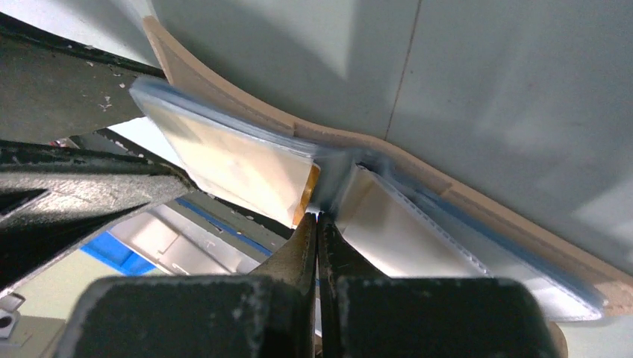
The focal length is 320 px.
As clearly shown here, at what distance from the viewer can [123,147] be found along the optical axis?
26.3 cm

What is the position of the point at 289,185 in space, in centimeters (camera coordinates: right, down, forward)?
(-1.1, 0.2, 11.6)

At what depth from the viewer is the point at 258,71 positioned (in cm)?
9.2

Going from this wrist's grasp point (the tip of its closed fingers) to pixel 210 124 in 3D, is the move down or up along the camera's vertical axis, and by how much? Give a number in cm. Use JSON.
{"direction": "up", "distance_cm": 3.5}

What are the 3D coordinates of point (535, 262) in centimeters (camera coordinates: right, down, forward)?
(5.8, 2.2, 8.5)

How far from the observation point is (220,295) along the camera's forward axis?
3.3 cm

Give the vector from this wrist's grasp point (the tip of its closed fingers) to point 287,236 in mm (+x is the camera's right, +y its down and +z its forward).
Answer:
(-20, 20, 61)

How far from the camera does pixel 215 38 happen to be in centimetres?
9.1

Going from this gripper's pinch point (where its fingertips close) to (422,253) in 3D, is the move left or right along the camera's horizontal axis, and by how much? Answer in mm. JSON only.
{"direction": "right", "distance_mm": 36}

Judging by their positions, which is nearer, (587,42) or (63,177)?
(587,42)

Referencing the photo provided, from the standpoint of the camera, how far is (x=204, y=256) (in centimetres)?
57.0

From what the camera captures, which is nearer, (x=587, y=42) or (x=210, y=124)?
(x=587, y=42)

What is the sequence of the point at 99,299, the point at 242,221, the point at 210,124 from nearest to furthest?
the point at 99,299, the point at 210,124, the point at 242,221

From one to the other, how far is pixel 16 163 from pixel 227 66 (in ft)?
0.192

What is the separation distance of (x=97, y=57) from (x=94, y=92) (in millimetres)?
13

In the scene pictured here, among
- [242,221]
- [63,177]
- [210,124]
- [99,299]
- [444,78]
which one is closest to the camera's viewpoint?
[99,299]

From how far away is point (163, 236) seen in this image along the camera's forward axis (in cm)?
52.6

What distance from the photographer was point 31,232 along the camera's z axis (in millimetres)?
97

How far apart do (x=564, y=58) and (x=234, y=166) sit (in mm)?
100

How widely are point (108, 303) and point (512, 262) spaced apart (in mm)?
93

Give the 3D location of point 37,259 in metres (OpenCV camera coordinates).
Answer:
(-0.090, 0.025, 0.101)

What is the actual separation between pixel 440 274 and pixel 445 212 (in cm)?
3.9

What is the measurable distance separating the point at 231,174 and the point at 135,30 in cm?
6.0

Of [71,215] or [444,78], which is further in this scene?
[71,215]

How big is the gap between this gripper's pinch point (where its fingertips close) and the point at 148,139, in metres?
0.132

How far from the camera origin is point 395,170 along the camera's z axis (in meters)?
0.090

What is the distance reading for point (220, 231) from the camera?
0.969ft
